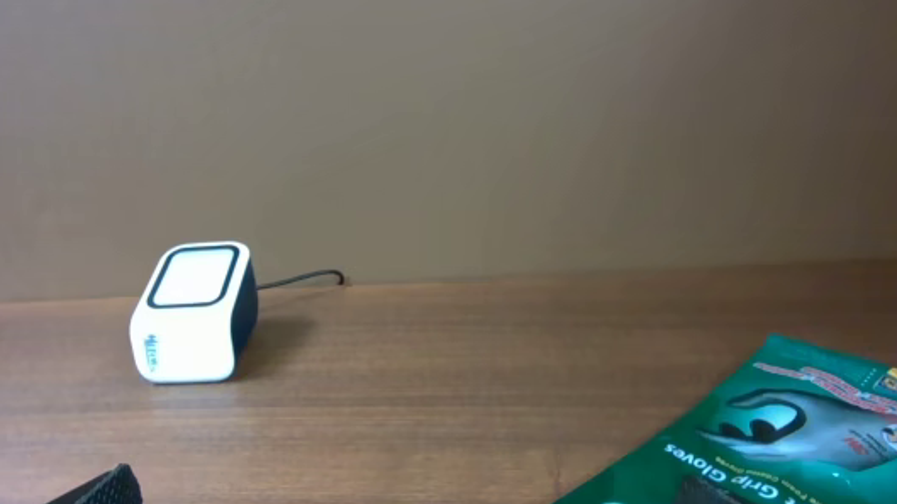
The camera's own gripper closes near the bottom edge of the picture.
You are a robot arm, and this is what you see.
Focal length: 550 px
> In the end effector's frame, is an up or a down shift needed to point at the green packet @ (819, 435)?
Down.
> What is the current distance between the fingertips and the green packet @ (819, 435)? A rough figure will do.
361 millimetres.
